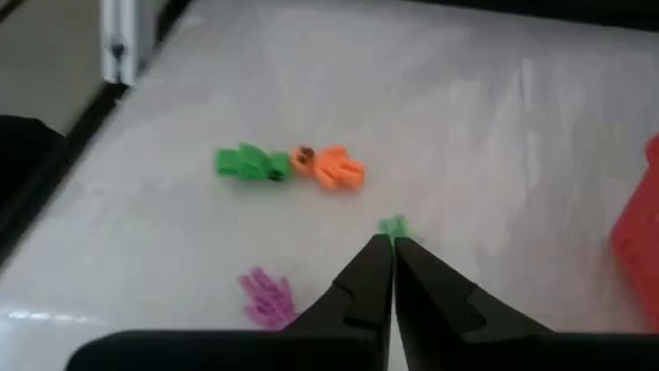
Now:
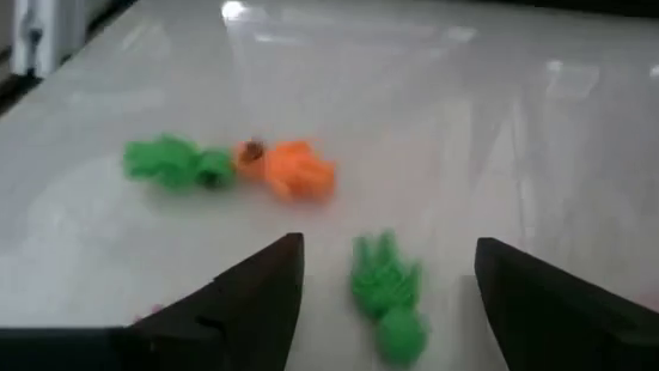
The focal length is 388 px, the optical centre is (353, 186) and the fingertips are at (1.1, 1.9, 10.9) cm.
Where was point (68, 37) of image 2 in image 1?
[144, 49]
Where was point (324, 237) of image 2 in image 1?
[359, 218]
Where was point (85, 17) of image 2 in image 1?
[153, 27]
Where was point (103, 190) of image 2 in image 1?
[195, 181]
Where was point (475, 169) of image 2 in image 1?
[470, 162]
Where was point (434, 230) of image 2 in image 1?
[439, 212]
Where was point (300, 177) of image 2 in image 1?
[341, 174]
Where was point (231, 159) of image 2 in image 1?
[290, 159]
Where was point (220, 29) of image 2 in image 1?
[260, 36]
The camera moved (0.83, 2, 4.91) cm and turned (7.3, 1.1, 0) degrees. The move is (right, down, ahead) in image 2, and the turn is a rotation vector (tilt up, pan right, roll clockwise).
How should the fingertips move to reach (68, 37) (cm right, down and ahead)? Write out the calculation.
Match in image 1: (144, 49)
Lens distortion: small
With the camera's turn undone = (144, 49) rotated by (-7.3, -1.1, 0) degrees = (142, 101)
Disparity in x = 142 − 68 = 74 px
Pixels from centre = 142 − 353 = -211 px
Depth = (focal length × move right − pixels from centre × move ahead) ÷ disparity = (388 × 0.83 − (-211) × 4.91) ÷ 74 = (322.04 − (-1036.01)) ÷ 74 = 1358.05 ÷ 74 = 18.4 cm
Right of the camera ≈ -13.7 cm
Down from the camera ≈ -7.1 cm
From the fingertips = (right, down, depth) − fingertips = (-13.7, -7.1, 18.4) − (1.1, 1.9, 10.9) = (-14.8, -9.0, 7.5) cm
Is that point where the fingertips would close? no
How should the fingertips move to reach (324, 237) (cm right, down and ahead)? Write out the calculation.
Match in image 1: (359, 218)
Lens distortion: small
With the camera's turn undone = (359, 218) rotated by (-7.3, -1.1, 0) degrees = (352, 269)
Disparity in y = 269 − 237 = 32 px
Pixels from centre = 269 − 186 = 83 px
Depth = (focal length × move down − pixels from centre × move ahead) ÷ disparity = (388 × 2 − 83 × 4.91) ÷ 32 = (776 − 407.53) ÷ 32 = 368.47 ÷ 32 = 11.5 cm
Right of the camera = (x − centre x) × depth ÷ focal length = (324 − 353) × 11.5 ÷ 388 = -0.9 cm
Down from the camera = (y − centre y) × depth ÷ focal length = (237 − 186) × 11.5 ÷ 388 = 1.5 cm
From the fingertips = (right, down, depth) − fingertips = (-0.9, 1.5, 11.5) − (1.1, 1.9, 10.9) = (-2.0, -0.4, 0.6) cm
Is that point where the fingertips would close? maybe
